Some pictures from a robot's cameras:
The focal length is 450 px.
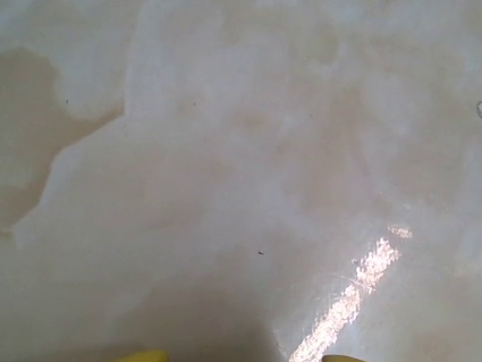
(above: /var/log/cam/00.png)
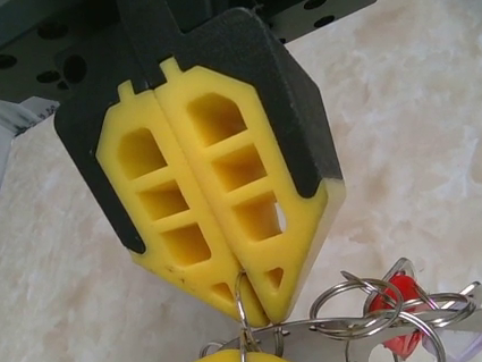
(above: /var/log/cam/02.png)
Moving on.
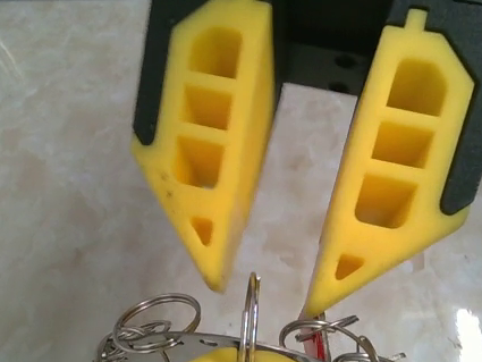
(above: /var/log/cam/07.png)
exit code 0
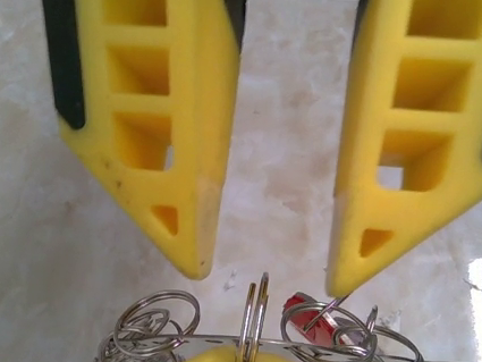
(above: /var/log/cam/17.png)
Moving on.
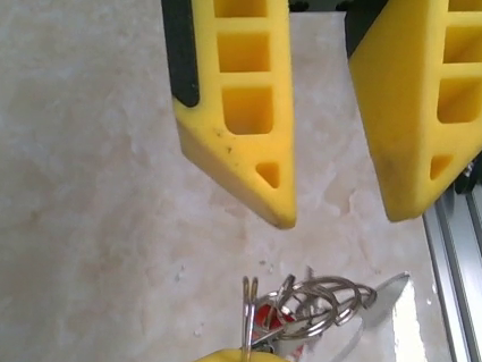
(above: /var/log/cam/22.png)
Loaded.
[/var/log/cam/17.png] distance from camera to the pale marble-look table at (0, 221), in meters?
0.375 metres
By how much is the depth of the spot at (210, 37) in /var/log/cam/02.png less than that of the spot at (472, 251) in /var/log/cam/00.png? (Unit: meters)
0.037 metres
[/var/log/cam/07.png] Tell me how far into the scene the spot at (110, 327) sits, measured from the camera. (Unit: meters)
0.348 metres
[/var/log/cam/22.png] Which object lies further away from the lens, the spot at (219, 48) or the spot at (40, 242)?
the spot at (40, 242)
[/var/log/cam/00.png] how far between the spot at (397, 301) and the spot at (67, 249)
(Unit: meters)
0.081 metres
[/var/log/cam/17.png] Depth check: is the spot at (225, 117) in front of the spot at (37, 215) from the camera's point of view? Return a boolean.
true
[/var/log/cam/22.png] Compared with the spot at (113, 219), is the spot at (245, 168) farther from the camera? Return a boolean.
false
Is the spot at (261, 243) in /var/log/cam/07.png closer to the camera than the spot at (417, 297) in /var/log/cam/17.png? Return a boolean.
false
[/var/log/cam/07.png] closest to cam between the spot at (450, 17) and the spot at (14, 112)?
the spot at (450, 17)
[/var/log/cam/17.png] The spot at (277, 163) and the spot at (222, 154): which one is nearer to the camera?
the spot at (222, 154)
